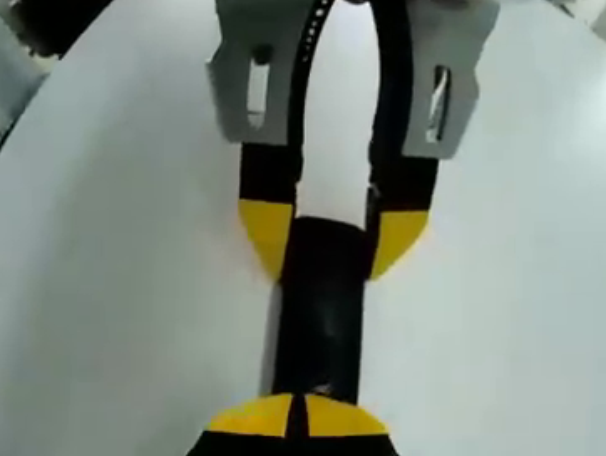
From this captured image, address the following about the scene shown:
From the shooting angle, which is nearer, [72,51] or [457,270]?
[457,270]

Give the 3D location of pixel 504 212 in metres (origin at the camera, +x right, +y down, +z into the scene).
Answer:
(0.136, -0.010, 0.211)

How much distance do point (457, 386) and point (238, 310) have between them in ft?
0.390

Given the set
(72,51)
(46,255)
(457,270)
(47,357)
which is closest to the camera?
(47,357)

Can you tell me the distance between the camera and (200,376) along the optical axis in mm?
145

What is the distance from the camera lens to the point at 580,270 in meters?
0.203

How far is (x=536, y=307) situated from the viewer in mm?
185

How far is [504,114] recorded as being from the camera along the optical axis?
25.6 centimetres

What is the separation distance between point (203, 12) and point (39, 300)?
0.256m

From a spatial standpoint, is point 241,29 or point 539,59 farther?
point 539,59

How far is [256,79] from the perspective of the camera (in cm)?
22.4

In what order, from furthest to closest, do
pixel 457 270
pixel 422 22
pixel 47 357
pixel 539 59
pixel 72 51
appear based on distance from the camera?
pixel 539 59 → pixel 72 51 → pixel 457 270 → pixel 47 357 → pixel 422 22

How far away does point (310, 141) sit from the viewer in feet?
0.684

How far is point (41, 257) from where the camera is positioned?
0.153m

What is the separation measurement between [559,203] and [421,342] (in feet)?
0.566

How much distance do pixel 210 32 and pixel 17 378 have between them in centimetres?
27.1

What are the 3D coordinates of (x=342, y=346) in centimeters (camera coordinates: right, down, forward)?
(1.7, 5.0, 14.4)

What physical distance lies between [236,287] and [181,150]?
0.288 feet

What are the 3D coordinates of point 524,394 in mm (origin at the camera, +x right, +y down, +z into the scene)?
(130, 97, 160)

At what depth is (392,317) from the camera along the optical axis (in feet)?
0.559

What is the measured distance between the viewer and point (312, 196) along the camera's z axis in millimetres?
192

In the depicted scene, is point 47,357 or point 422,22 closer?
point 422,22

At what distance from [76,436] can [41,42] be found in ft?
2.923
